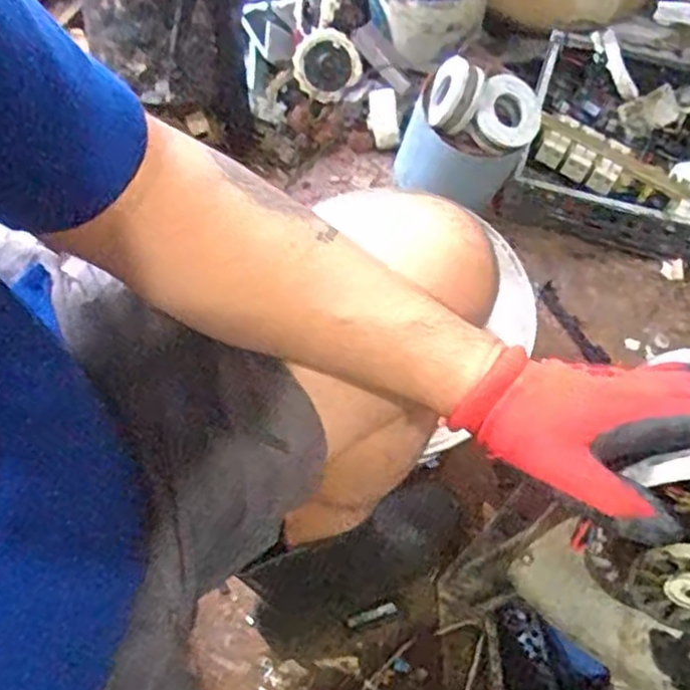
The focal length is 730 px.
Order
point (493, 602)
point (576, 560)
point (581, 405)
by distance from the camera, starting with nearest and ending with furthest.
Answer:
point (581, 405), point (576, 560), point (493, 602)

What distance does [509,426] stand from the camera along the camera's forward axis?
1.277 ft

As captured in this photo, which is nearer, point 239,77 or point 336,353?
point 336,353

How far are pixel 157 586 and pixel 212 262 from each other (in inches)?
7.62

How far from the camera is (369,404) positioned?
1.637 ft

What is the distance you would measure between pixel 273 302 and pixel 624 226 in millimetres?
805

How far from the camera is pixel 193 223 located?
0.41 meters

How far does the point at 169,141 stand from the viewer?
1.317 feet

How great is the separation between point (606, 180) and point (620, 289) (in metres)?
0.16

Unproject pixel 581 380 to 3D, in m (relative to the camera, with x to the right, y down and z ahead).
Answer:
(0.129, 0.019, 0.396)

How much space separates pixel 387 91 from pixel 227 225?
2.722 ft

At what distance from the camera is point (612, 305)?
3.461 feet

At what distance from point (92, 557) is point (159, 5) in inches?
35.21

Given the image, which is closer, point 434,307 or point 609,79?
point 434,307

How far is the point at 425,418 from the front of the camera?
1.889ft

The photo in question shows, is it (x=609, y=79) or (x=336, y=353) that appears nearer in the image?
(x=336, y=353)

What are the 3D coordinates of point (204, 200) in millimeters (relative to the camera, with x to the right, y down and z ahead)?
(-78, -80, 403)

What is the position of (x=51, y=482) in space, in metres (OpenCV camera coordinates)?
(-0.172, 0.081, 0.433)

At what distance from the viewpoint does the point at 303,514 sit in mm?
662

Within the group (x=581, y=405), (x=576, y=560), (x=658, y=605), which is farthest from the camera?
(x=576, y=560)

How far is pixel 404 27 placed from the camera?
45.64 inches

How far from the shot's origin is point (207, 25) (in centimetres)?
105.7

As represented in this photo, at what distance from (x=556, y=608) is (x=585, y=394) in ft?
0.52
